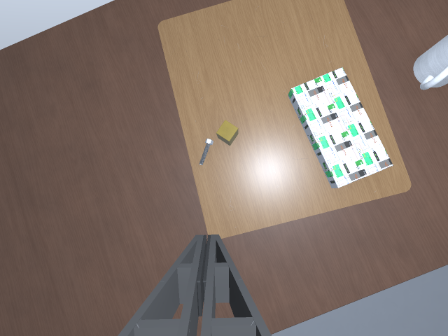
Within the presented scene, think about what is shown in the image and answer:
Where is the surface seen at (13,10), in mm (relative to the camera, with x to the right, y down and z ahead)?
(-457, -343, 492)

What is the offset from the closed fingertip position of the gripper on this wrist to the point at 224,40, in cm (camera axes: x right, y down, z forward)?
(1.0, -29.6, 30.4)

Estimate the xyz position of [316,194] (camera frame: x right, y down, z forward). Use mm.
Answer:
(162, 46, 395)

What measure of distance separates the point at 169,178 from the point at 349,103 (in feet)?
1.109

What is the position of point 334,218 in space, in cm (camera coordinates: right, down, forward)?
(18.9, 8.6, 38.9)

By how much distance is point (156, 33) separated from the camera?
0.453 m

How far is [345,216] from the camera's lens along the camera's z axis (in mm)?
388

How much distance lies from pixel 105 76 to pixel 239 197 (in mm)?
357

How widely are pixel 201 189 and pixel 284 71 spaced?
0.270 m

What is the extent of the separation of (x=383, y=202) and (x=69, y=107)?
0.607m

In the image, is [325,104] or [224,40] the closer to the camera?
[325,104]

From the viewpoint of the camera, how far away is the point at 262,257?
390 mm

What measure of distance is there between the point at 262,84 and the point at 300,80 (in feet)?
0.230

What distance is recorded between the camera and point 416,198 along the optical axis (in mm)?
384

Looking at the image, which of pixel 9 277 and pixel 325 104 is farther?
pixel 9 277

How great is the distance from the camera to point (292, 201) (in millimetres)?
397

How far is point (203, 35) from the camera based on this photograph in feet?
1.458

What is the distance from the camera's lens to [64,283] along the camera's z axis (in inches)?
16.09

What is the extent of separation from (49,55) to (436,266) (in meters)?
0.811

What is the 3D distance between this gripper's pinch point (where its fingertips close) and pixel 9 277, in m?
0.502

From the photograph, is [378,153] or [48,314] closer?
[378,153]

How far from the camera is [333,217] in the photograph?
1.278 feet

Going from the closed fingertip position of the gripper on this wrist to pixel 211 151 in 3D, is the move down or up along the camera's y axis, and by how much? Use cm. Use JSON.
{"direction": "up", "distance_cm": 7.8}

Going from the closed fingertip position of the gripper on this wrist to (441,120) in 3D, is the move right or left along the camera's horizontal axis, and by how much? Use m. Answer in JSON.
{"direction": "right", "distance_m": 0.390}

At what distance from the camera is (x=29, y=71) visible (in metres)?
0.463
